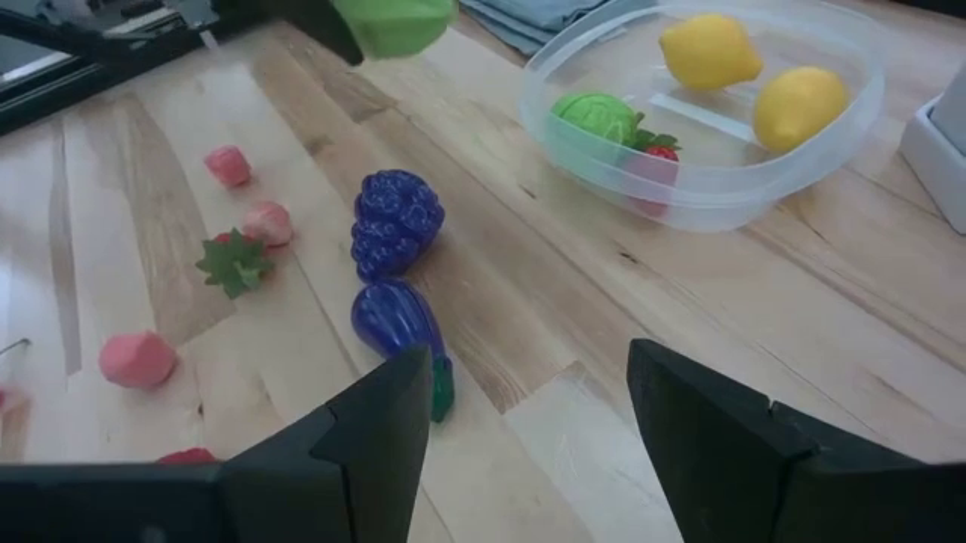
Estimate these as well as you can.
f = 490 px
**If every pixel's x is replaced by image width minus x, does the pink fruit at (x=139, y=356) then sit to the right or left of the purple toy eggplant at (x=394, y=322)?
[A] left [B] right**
[B] right

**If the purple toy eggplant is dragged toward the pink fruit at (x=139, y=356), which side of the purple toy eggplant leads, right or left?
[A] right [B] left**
[B] left

